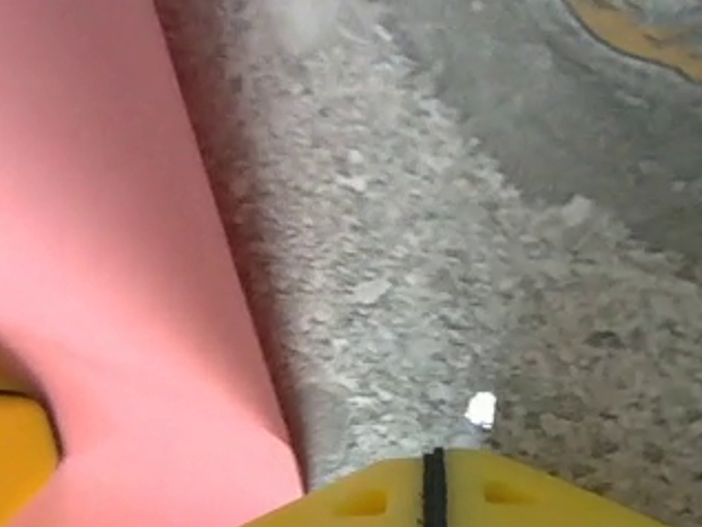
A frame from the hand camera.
### Say the depth of pixel (634, 470). Measure in centimeters.
Estimated at 8.7 centimetres.

### how far is it pixel (348, 60) to pixel (156, 18)
Measure in centimeters.
It's about 3.0 centimetres.

### What's the z-distance of pixel (687, 29) from the camera? Measure in centimeters.
About 6.9 centimetres.

### What is the depth value of pixel (202, 501)? Measure in centimeters.
It's 13.8 centimetres away.

### Pixel (264, 67) closer than 7 centimetres to the lens? True or false?
False

### what depth is pixel (156, 18) at
Measure in centimeters.
Roughly 10.8 centimetres.

### How far is pixel (561, 218) from where the picture was taken? Measure in centimeters.
Pixel (561, 218) sits about 8.3 centimetres away.

